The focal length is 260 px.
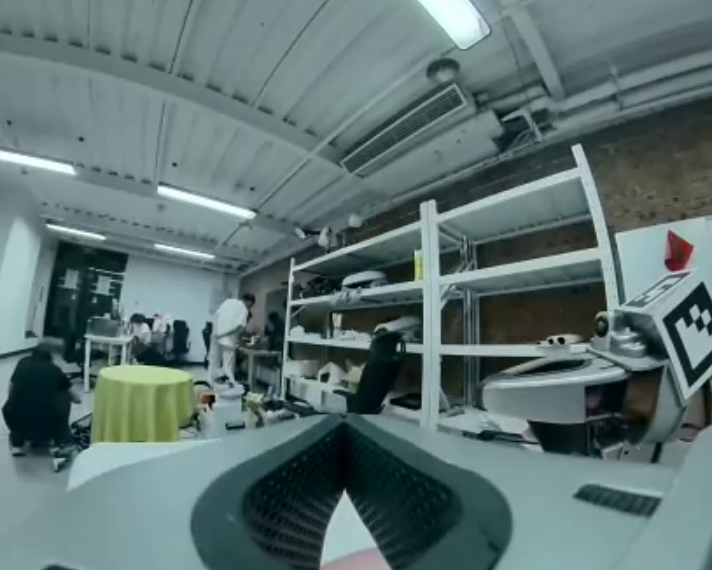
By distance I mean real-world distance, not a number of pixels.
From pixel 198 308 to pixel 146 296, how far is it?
4.258ft

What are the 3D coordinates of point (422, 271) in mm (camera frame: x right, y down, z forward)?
(469, -92, 1838)

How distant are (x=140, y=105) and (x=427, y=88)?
8.377 ft

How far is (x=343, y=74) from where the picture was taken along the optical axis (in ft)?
5.479

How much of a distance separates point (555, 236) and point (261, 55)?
251.7 centimetres

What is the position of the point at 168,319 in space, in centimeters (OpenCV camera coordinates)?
(-386.4, 72.0, 475.9)

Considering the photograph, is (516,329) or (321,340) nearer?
(516,329)

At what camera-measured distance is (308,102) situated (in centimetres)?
194.1

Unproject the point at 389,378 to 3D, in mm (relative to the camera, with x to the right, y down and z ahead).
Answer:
(207, 580, 1584)

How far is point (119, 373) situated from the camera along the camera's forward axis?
125.8cm

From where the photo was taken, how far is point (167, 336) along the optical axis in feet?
15.074

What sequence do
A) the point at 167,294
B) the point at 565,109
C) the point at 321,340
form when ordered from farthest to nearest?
1. the point at 167,294
2. the point at 321,340
3. the point at 565,109

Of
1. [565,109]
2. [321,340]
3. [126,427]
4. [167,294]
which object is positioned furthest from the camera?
[167,294]

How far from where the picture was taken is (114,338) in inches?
110.86

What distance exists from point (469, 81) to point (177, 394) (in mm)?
2943

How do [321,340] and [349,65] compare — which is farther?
[321,340]

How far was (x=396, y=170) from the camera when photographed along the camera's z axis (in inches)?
93.07

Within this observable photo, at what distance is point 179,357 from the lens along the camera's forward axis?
5503 millimetres

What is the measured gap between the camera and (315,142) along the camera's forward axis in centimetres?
233.9

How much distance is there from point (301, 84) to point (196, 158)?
5.475 ft

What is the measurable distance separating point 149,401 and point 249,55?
237.4 cm

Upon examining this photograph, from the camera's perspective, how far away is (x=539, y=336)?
169.0 centimetres

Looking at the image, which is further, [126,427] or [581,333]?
[581,333]
